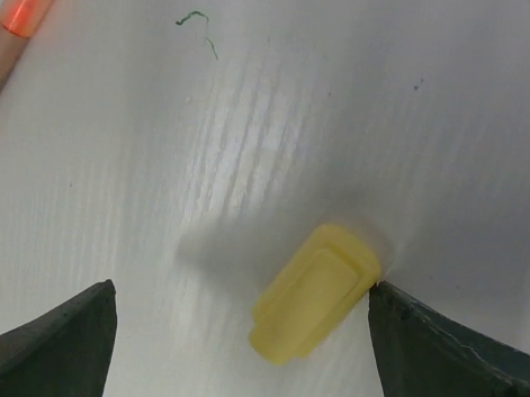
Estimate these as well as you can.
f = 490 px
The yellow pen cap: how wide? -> 0.024 m
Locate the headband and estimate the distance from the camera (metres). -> not in this picture
